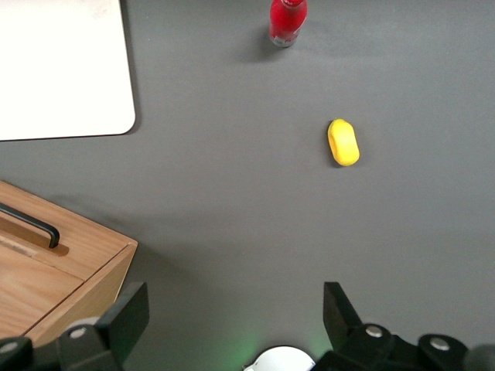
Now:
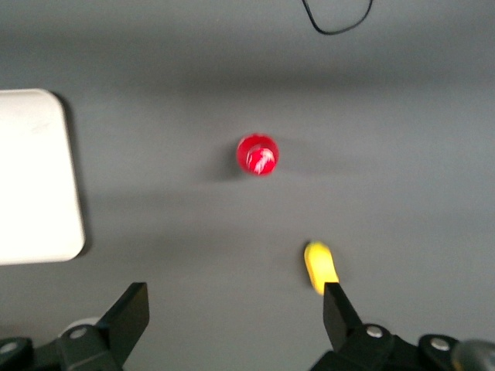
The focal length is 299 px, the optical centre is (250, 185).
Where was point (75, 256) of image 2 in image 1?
[128, 133]
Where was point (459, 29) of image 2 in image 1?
out of view
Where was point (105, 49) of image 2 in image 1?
out of view
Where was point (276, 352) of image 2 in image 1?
[301, 229]
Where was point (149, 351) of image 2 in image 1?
[189, 223]
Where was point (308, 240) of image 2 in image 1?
[332, 119]
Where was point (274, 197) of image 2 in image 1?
[301, 77]
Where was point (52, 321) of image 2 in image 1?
[108, 192]
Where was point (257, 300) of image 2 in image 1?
[285, 177]
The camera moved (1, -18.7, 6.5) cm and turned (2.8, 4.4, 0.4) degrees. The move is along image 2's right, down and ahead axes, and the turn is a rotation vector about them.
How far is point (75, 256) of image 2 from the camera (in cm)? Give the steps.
In image 1: (128, 133)
Lens distortion: small
Corrected for the turn = (128, 133) rotated by (-2.8, -4.4, -0.4) degrees = (101, 147)
Parallax in y = 147 - 256 = -109 px
Pixels from centre = 147 - 185 = -38 px
Depth = (focal length * move down - pixels from centre * move ahead) / parallax = (299 * (-18.7) - (-38) * 6.5) / (-109) = (-5591.3 - (-247)) / (-109) = -5344.3 / (-109) = 49.0 cm
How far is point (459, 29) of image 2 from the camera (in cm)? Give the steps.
In image 1: out of view, so can't triangulate
Depth ≈ 45.1 cm
